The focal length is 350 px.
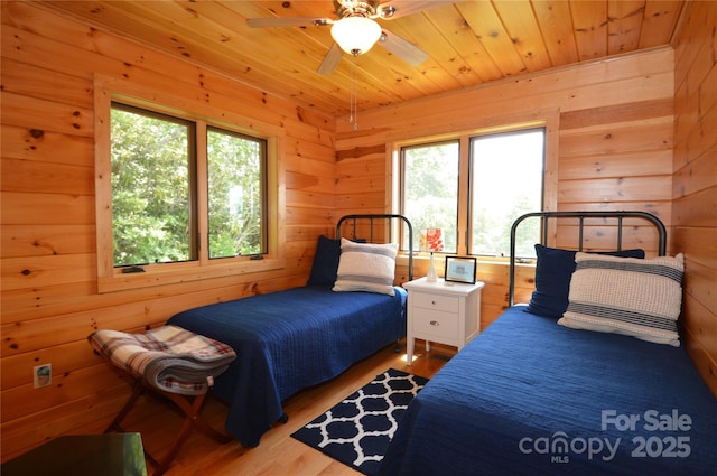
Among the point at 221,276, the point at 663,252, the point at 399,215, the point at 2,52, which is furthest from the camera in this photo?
the point at 399,215

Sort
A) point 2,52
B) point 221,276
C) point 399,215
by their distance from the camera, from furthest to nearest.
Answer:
point 399,215 > point 221,276 > point 2,52

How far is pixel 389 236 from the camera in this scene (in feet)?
11.1

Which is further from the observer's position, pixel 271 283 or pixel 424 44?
pixel 271 283

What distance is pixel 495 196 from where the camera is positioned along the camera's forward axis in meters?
2.90

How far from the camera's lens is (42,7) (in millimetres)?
1799

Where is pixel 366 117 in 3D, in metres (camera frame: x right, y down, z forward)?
(0.08, -1.21, 3.52)

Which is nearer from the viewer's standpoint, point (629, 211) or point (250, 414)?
point (250, 414)

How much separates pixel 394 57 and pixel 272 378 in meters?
2.16

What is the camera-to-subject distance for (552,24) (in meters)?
1.97

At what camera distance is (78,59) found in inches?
76.1

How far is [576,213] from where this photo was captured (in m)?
2.32

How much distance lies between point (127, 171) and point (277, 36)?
4.17ft

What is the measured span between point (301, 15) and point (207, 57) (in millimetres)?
851

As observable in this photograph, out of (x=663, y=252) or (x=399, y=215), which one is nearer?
(x=663, y=252)

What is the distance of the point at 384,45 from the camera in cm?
176

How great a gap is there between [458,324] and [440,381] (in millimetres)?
1355

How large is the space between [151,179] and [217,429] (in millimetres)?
1640

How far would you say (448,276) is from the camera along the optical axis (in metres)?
2.82

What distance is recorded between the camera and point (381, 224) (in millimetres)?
3463

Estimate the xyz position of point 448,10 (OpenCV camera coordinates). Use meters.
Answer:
(0.48, -1.20, 1.85)

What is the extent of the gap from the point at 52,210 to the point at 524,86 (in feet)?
10.3

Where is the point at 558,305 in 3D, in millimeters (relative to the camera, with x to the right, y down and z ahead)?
(1147, 385, 2012)
